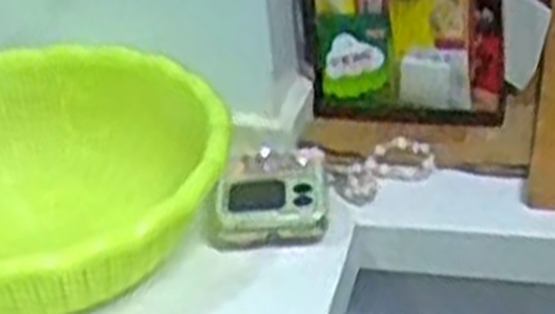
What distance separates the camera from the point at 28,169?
2.838 ft

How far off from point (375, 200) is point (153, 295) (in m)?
0.183

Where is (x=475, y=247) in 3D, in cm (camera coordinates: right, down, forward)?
(14.0, 6.4, 80.8)

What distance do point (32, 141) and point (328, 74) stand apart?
0.785ft

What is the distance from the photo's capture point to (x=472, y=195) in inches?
33.06

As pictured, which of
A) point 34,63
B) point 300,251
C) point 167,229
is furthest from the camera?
point 34,63

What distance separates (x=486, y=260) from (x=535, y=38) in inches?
7.85

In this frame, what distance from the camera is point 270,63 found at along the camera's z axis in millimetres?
889

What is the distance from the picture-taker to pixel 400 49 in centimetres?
91.8

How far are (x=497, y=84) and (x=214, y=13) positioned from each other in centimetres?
23.8

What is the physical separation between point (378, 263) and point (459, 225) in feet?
0.220

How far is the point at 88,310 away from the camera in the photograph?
728mm

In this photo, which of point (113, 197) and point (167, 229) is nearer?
point (167, 229)

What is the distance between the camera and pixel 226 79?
917mm

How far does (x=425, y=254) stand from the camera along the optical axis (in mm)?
822

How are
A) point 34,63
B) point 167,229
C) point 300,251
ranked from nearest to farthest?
point 167,229
point 300,251
point 34,63

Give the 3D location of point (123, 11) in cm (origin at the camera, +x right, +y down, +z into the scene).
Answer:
(-11.9, -11.3, 91.5)

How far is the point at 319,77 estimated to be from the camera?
94.7 centimetres

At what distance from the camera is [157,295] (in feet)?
2.480

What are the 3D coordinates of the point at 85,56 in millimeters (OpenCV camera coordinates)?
(-141, -74, 869)

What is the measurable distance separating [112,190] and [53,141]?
0.064 metres

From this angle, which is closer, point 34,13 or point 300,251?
point 300,251
